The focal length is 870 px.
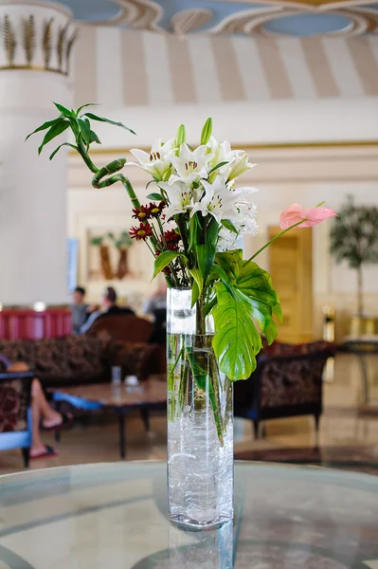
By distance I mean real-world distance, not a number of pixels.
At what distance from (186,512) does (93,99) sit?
979 centimetres

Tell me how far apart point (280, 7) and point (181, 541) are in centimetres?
779

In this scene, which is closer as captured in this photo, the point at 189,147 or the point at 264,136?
the point at 189,147

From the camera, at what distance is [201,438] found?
6.00ft

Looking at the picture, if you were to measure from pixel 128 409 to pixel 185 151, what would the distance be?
4668 mm

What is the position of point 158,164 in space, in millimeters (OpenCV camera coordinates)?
(-64, -254, 1842)

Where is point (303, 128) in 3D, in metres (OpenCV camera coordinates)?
(1.68, -2.28, 12.70)

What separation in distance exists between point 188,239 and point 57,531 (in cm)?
69

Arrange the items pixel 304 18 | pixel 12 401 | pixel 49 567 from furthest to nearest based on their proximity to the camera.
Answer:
pixel 304 18, pixel 12 401, pixel 49 567

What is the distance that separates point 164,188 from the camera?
1790 mm

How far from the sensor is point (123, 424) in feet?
21.0

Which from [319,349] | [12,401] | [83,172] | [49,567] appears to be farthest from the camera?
[83,172]

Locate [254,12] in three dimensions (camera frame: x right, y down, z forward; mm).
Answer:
(671, -2787, 8914)

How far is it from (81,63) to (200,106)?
191cm

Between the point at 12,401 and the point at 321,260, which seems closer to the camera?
the point at 12,401

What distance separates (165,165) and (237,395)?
5.41 meters

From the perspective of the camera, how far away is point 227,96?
11.3 m

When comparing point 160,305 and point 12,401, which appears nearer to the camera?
point 12,401

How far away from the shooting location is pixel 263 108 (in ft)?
41.8

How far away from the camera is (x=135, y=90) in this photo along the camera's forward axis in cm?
1110

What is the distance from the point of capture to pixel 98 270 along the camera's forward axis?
1638 cm

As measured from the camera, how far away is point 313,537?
184cm

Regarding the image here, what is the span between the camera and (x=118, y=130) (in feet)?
43.3
